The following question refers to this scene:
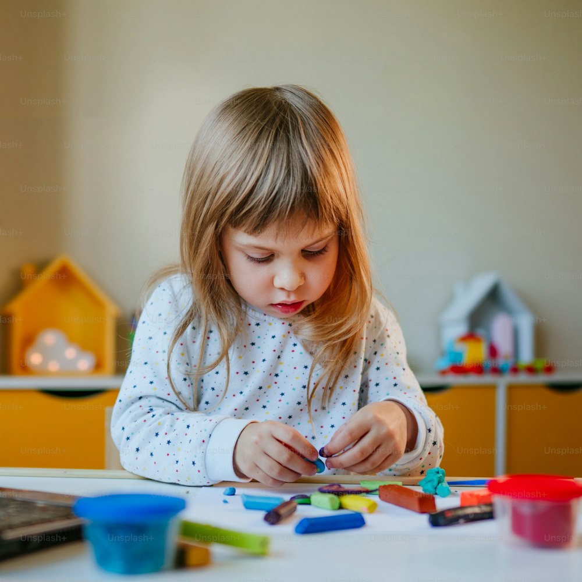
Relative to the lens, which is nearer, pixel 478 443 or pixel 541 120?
pixel 478 443

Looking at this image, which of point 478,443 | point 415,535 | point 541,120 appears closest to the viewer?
point 415,535

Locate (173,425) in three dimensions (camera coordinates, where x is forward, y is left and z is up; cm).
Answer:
(86, 15, -17)

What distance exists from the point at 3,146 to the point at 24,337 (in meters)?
0.66

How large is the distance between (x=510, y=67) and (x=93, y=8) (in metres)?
1.59

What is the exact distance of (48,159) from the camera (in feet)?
8.03

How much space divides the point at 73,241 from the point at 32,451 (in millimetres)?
783

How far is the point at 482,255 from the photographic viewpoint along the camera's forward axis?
2.62 metres

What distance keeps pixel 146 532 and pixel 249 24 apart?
242 cm

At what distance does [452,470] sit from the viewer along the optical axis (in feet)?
7.14

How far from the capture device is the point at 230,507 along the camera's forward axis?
0.64 meters

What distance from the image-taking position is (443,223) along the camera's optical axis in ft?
8.54

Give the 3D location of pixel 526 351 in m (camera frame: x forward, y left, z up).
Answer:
(2.46, -0.85, -0.22)

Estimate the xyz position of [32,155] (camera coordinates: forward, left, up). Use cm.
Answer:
(241, 92, 48)

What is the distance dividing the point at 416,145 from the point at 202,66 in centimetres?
87

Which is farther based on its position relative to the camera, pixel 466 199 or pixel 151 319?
pixel 466 199

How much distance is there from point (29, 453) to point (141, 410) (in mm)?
1336

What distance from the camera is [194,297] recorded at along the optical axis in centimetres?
98

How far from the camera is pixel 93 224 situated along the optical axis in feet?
8.18

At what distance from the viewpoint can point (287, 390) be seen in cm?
102

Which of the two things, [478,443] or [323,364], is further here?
[478,443]

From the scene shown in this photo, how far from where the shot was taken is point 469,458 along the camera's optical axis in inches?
87.2

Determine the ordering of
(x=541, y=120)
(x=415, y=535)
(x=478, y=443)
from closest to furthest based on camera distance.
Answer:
(x=415, y=535)
(x=478, y=443)
(x=541, y=120)
